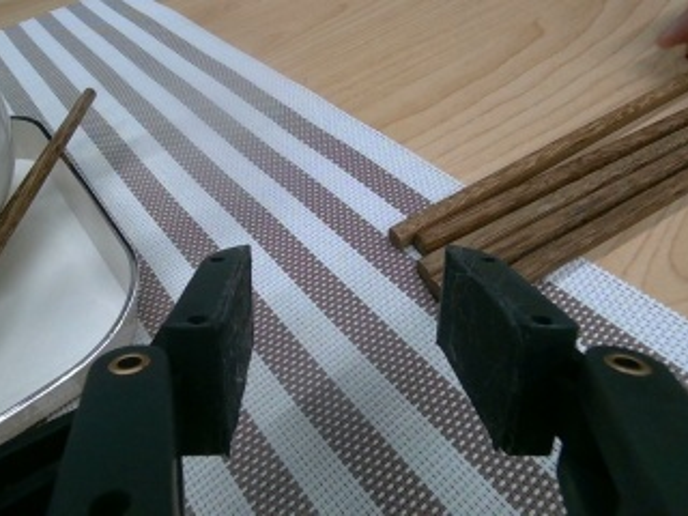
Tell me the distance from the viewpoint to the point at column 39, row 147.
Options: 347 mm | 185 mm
185 mm
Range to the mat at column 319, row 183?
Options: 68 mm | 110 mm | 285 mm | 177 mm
177 mm
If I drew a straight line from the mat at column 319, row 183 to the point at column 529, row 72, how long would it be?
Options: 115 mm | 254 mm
115 mm
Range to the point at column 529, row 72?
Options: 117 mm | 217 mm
217 mm
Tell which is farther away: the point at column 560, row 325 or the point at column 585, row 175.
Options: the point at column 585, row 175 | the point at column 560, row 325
the point at column 585, row 175
